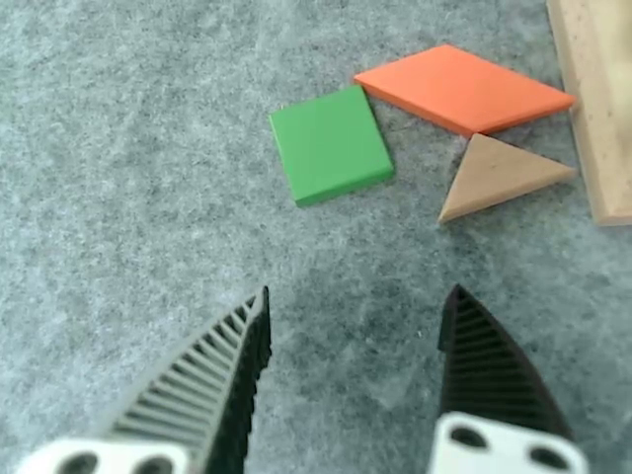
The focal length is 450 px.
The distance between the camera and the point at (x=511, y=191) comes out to 13.7 cm.
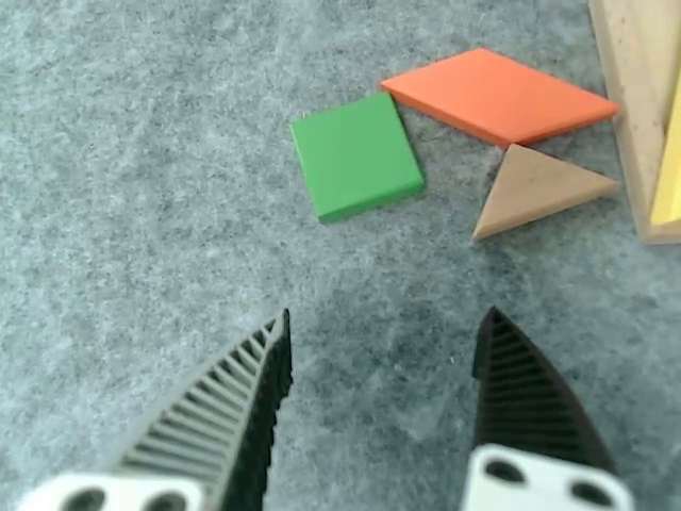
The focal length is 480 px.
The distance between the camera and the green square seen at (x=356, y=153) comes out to 14.3 cm.
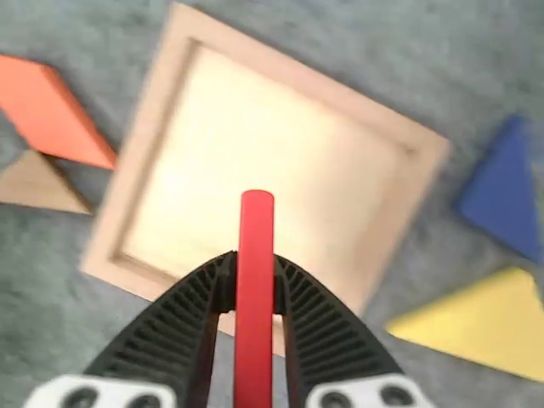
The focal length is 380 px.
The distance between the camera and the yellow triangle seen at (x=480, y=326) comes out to 18.7 cm.
